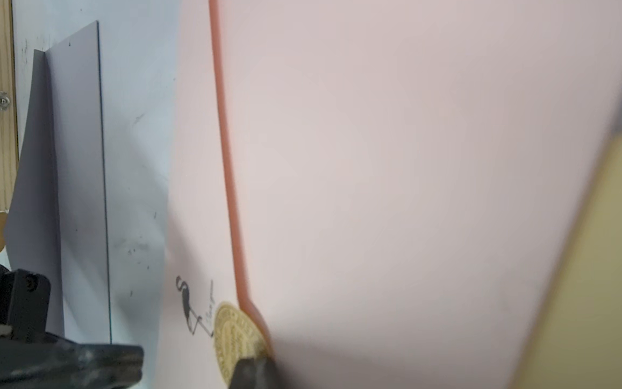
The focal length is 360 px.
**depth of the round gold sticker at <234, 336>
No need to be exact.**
11 centimetres.

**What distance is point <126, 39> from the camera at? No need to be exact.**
14 centimetres.

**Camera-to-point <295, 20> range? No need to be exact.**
8 centimetres.

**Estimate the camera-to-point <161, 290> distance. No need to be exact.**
14 centimetres.

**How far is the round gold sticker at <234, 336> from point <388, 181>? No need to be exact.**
7 centimetres.

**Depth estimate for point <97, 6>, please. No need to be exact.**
16 centimetres.

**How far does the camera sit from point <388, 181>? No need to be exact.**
7 centimetres.

